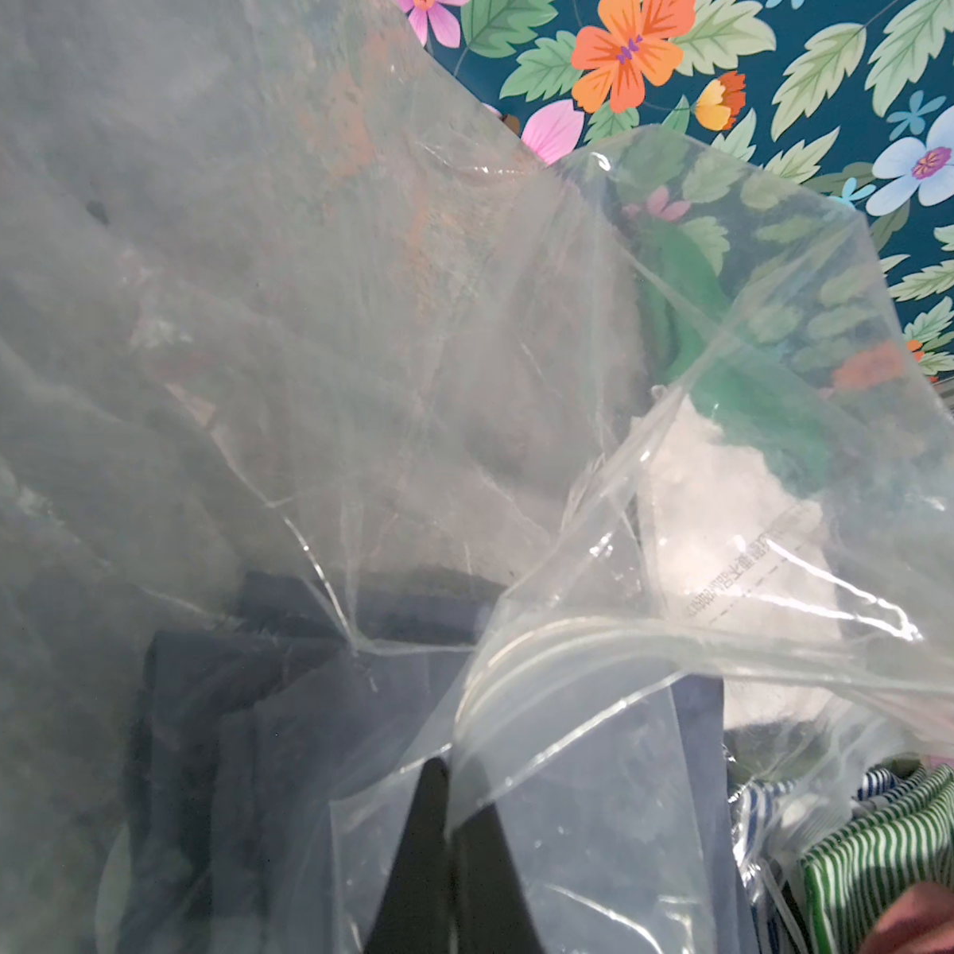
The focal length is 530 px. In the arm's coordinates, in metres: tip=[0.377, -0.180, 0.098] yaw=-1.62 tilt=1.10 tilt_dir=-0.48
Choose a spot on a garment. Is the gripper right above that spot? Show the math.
Garment: pixel (933, 922)
Spot straight below the gripper: (276, 777)
Offset right in the picture ≈ 0.275 m
Offset up in the picture ≈ -0.055 m
Picture right, in the arm's axes = (cos(yaw), sin(yaw)) = (cos(-1.62), sin(-1.62)) = (-0.049, -0.999)
Picture up, in the arm's axes = (-sin(yaw), cos(yaw)) = (0.999, -0.049)
Move = offset right * picture right + offset up * picture up = 0.275 * (-0.049, -0.999) + (-0.055) * (0.999, -0.049) = (-0.068, -0.272) m
New position = tip + move = (0.377, -0.180) + (-0.068, -0.272) = (0.309, -0.452) m
Length of the move = sqrt((-0.068)^2 + (-0.272)^2) = 0.280 m
Lined up (within 0.02 m)? 0.280 >= 0.02, so no
